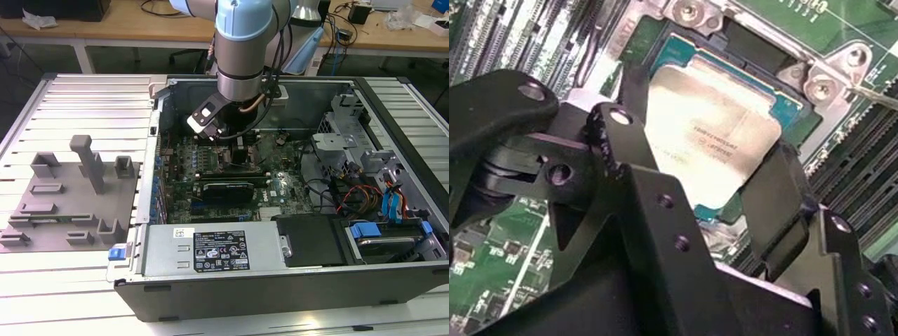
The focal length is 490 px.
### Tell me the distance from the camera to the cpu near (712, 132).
Estimated at 5.8 inches.

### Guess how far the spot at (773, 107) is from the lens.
That's 5.8 inches.

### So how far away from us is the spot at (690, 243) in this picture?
3.1 inches from the camera.

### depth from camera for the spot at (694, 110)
It's 5.7 inches away.

